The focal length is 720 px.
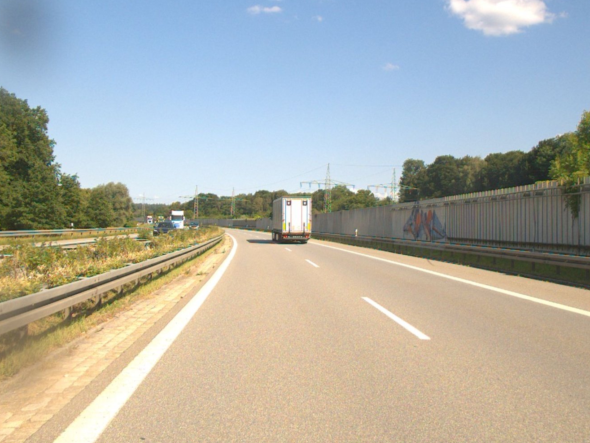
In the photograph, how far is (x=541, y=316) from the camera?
40.7 ft

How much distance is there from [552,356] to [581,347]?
797mm

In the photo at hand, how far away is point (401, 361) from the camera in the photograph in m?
8.28

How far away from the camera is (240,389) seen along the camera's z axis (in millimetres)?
6888

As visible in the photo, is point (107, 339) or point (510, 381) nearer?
point (510, 381)

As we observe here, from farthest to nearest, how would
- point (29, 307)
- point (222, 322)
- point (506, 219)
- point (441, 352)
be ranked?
point (506, 219) > point (222, 322) > point (441, 352) > point (29, 307)

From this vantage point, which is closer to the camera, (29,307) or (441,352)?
(29,307)

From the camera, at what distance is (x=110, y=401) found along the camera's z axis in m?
6.33

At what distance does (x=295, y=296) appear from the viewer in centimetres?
1594

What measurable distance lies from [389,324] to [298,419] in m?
5.78

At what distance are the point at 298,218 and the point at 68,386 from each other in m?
55.6

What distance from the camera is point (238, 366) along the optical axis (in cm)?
792

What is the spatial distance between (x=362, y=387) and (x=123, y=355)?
10.1ft

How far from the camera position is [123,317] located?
12.0 meters

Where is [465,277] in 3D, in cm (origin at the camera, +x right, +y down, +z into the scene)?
(504, 159, 2151)

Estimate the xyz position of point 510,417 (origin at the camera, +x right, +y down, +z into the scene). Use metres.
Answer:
(1.75, 1.52, 5.92)

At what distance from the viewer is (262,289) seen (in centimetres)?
1741

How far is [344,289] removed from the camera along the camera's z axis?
17.6 meters

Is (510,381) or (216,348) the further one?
(216,348)

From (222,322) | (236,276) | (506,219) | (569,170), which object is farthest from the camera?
(506,219)

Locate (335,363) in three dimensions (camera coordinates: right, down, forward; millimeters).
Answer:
(450, 1513, 8087)

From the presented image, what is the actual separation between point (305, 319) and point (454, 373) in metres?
4.48

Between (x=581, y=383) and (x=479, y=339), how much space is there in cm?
275
